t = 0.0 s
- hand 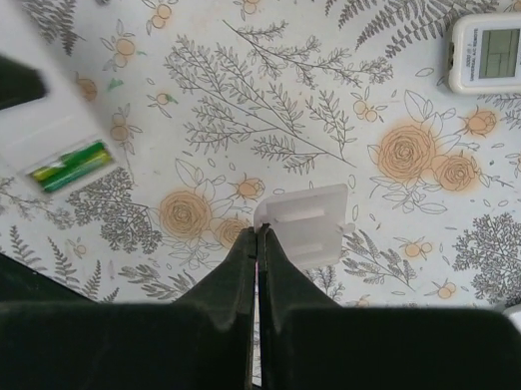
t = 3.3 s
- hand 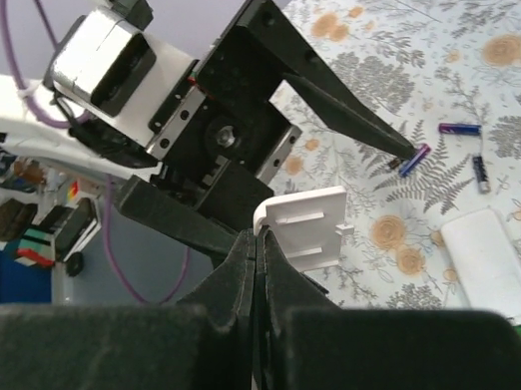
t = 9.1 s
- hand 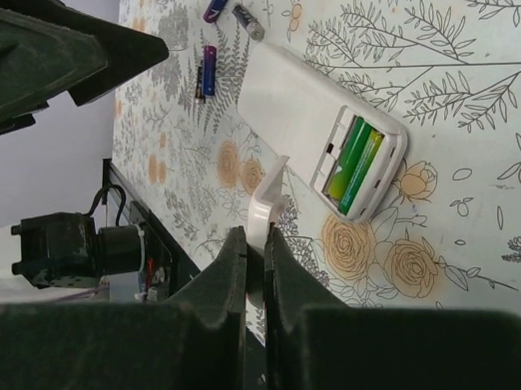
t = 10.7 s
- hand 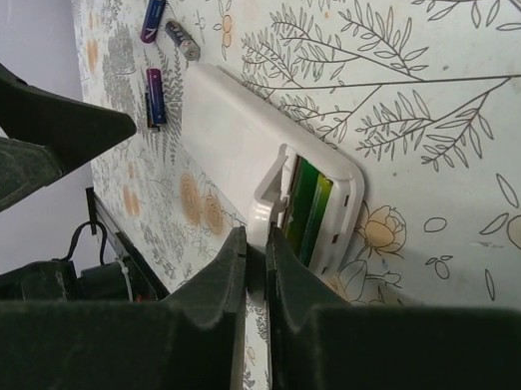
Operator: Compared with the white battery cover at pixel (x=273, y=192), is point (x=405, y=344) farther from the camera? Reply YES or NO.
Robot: NO
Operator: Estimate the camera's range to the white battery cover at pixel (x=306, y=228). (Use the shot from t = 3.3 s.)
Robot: 148 mm or so.
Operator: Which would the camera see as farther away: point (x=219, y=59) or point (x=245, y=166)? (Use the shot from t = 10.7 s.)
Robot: Point (x=219, y=59) is deeper.
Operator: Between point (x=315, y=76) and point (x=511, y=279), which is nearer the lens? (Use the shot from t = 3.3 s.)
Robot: Point (x=315, y=76) sits closer.
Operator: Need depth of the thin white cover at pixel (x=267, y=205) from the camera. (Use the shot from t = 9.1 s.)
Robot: It's 126 mm away.
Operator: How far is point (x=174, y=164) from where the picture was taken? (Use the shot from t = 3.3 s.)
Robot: I'd say 235 mm.
